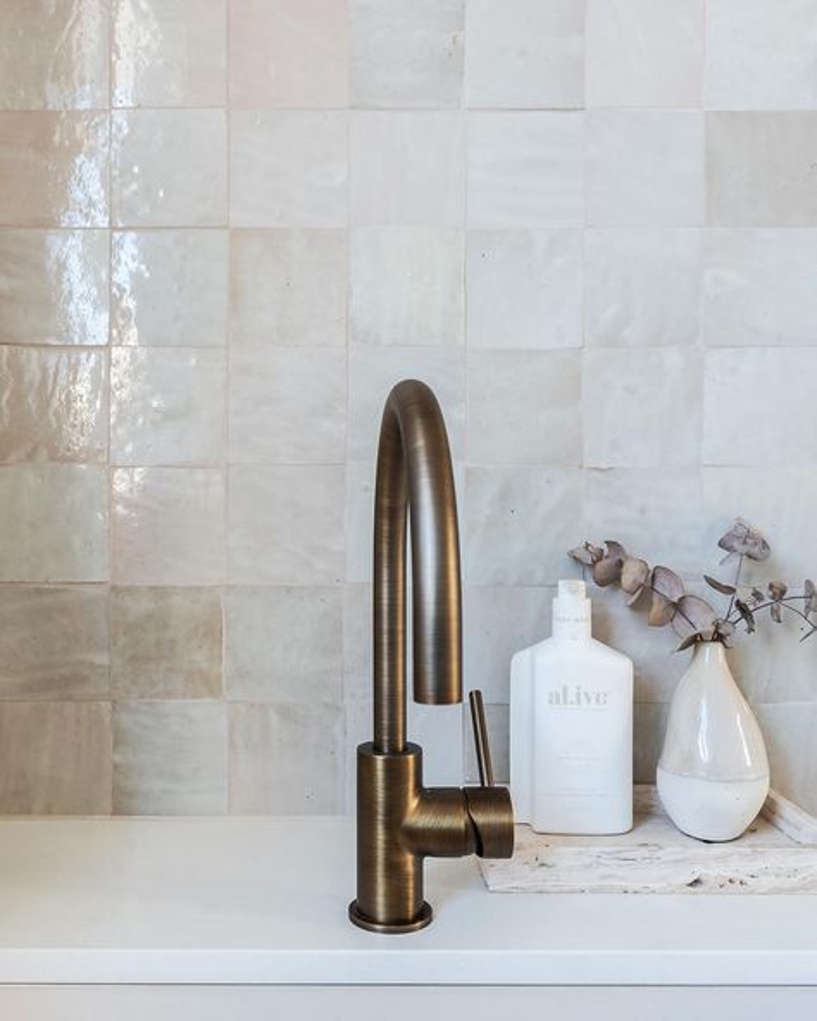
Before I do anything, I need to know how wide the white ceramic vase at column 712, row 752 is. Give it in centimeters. approx. 7.9 cm
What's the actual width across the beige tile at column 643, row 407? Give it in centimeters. approx. 11.5 cm
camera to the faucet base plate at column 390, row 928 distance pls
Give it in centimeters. approx. 101.6 cm
